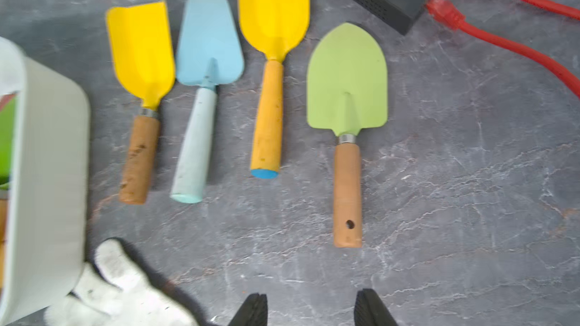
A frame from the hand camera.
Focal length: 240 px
1. How wide does the wooden handle at 347,190 measure (centimetres)? Leave out the unit.
2.2
2. Who's farther from the camera here, the wooden handle at 347,190 or the pale blue trowel?
pale blue trowel
3. The length of the wooden handle at 347,190 is what (centimetres)? Leave out the unit.
8.1
4. Can you tell how far the blue-capped handle at 267,122 is from the camera (centimetres)? Leave out the unit.
21.1
